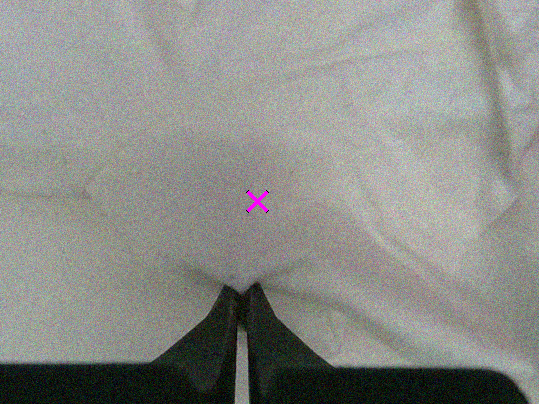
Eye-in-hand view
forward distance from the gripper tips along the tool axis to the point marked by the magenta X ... 2 in
